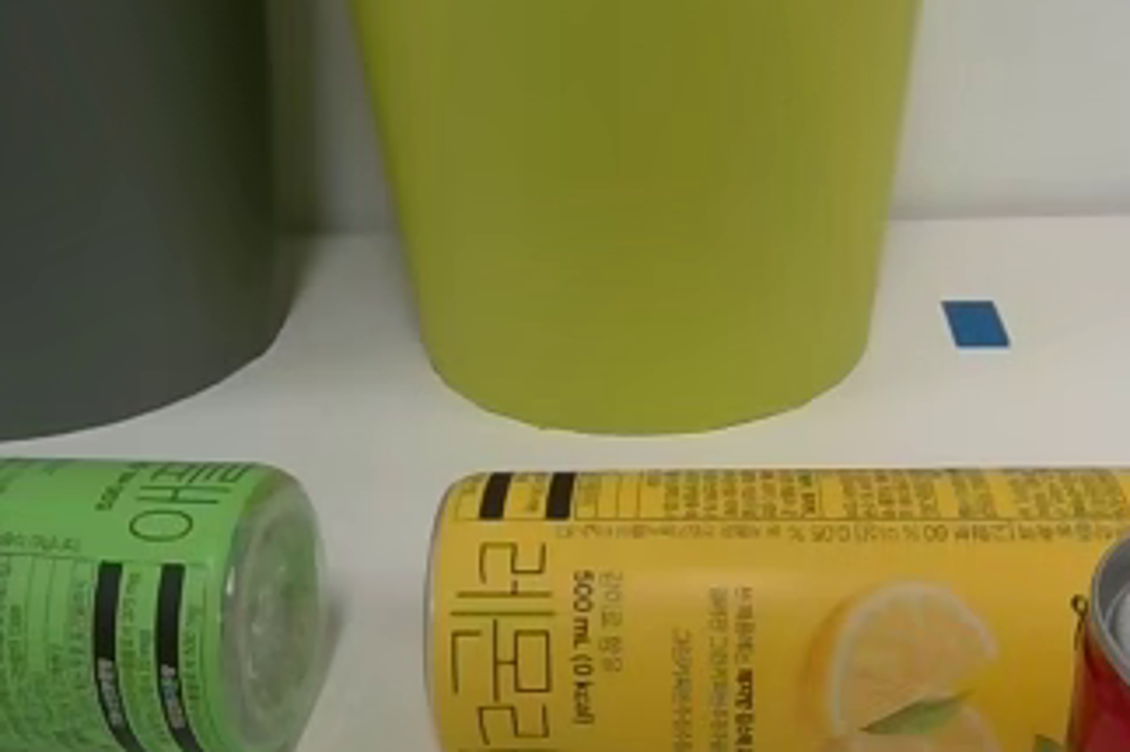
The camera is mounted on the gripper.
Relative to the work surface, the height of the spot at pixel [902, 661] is 4.5 centimeters.
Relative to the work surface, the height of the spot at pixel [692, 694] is 3.9 centimeters.
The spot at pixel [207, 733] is 2.3 centimeters above the work surface.
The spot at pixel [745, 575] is 5.8 centimeters above the work surface.
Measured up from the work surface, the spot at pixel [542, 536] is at 6.2 centimeters.
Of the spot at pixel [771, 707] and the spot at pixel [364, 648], the spot at pixel [771, 707] is higher.
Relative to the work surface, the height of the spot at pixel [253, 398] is 0.0 centimeters.
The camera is 21.4 centimeters above the work surface.
